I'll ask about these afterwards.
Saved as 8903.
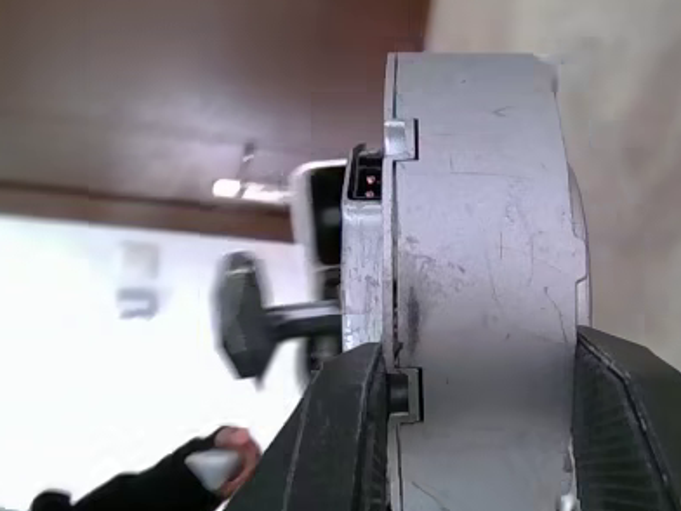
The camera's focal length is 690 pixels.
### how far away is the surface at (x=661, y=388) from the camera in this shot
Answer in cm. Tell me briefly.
Estimated at 7.2cm.

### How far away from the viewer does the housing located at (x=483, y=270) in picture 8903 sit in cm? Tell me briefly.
It's roughly 9.7cm from the lens.

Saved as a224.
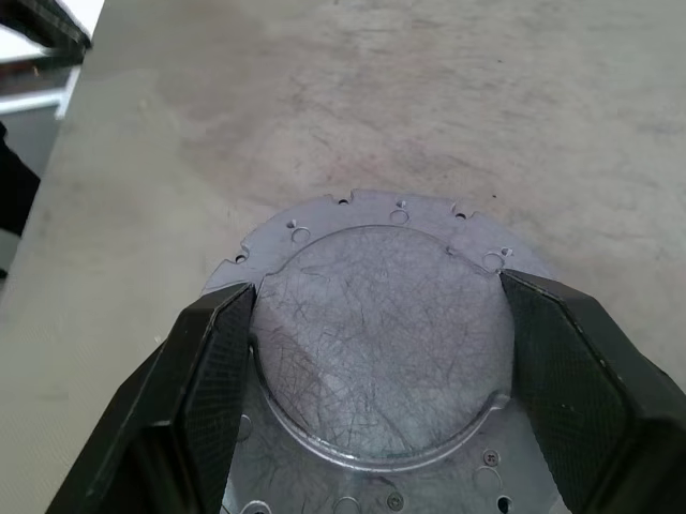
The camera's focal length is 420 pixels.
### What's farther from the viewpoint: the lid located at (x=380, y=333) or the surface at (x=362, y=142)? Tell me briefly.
The surface at (x=362, y=142) is farther.

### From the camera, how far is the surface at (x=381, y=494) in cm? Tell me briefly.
Close to 8.0cm.

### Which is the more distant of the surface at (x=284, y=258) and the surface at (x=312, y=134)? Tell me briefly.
The surface at (x=312, y=134) lies farther out.

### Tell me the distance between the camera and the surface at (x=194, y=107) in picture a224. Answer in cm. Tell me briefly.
About 19.7cm.

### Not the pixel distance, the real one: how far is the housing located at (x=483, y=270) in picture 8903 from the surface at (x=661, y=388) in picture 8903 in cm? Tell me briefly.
Best guess: 3.1cm.

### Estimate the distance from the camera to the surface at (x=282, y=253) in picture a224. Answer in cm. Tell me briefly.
The depth is 10.9cm.

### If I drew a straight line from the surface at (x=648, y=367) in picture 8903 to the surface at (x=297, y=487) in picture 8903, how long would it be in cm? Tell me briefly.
Around 4.3cm, point to point.

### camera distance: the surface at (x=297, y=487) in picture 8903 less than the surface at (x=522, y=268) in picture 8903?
yes

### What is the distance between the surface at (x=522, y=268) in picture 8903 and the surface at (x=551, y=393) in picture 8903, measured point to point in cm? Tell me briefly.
Straight line: 1.8cm.

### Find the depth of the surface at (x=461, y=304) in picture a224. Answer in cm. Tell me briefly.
9.8cm.

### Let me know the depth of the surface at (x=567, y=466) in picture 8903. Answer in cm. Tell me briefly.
Maybe 9.8cm.

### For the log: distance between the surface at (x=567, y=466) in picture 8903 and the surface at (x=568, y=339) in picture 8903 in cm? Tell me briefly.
Roughly 2.0cm.

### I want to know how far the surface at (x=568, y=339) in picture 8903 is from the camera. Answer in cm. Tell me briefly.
It's roughly 9.4cm from the lens.

